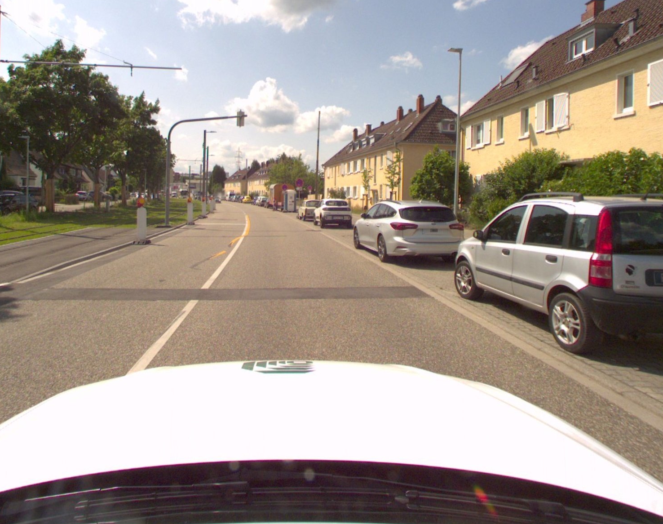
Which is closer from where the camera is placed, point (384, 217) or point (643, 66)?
point (384, 217)

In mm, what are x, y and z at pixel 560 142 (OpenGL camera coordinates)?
(9127, 4871, -18634)

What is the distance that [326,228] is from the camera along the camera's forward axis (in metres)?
21.4

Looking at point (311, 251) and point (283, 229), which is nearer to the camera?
point (311, 251)

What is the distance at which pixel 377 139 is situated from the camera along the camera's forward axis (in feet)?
152

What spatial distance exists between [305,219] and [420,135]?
49.0 feet

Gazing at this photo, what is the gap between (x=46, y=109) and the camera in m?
23.5

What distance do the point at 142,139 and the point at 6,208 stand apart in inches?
916

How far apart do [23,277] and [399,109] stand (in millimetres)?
43627

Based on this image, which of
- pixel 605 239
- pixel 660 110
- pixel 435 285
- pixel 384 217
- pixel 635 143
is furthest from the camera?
pixel 635 143

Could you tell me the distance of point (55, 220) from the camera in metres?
22.8

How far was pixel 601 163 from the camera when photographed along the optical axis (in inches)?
528

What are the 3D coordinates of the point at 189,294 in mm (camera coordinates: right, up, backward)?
(-2276, -511, -6821)

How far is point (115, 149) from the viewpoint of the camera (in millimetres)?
35296

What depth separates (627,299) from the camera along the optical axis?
14.4 ft

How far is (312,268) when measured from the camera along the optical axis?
9.59 meters

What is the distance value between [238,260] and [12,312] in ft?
18.2

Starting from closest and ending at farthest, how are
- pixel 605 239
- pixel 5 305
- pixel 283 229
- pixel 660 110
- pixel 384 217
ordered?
pixel 605 239
pixel 5 305
pixel 384 217
pixel 660 110
pixel 283 229

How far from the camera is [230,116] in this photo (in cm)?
2093

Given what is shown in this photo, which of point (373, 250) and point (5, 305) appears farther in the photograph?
point (373, 250)

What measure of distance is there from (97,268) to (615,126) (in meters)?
16.9

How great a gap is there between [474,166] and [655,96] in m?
11.8

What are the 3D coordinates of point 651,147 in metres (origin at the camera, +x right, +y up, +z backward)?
(9.73, 3.59, -14.62)
